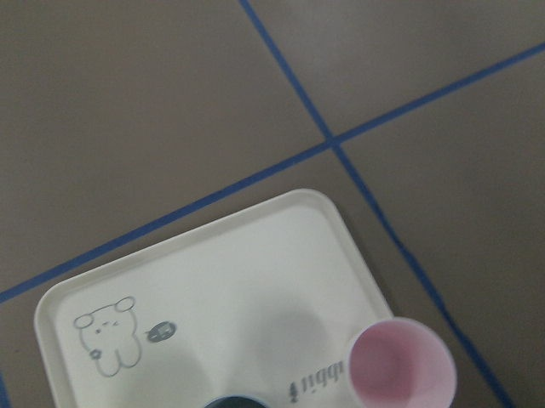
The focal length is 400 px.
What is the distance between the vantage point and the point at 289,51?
0.47 m

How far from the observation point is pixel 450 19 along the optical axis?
0.48 m

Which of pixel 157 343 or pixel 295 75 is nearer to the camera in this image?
pixel 157 343

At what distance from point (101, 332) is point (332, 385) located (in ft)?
0.72

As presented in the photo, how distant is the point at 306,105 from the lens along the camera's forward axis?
0.45 m

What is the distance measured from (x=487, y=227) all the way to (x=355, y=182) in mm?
140

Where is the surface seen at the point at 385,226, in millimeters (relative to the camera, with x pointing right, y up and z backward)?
(114, -21, -402)

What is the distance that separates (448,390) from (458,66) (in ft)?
1.16

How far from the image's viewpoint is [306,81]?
1.502 ft

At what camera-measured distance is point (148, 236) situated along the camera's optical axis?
1.317ft

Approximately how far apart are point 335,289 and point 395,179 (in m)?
0.13

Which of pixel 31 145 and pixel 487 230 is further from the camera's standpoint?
pixel 31 145

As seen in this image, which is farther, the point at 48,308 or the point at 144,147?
the point at 144,147

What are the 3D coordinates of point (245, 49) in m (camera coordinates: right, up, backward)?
(-0.032, 0.187, -0.472)

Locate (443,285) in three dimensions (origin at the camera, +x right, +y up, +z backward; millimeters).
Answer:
(165, -77, -384)

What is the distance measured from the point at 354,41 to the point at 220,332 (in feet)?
1.20

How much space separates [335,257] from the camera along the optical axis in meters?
0.39

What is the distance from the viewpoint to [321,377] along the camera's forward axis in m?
0.36

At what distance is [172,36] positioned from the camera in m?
0.48

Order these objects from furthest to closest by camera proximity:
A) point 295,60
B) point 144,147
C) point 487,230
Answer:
point 295,60 → point 144,147 → point 487,230

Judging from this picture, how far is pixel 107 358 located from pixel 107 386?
24 millimetres

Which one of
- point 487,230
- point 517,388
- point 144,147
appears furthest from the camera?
point 144,147

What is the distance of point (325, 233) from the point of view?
399mm
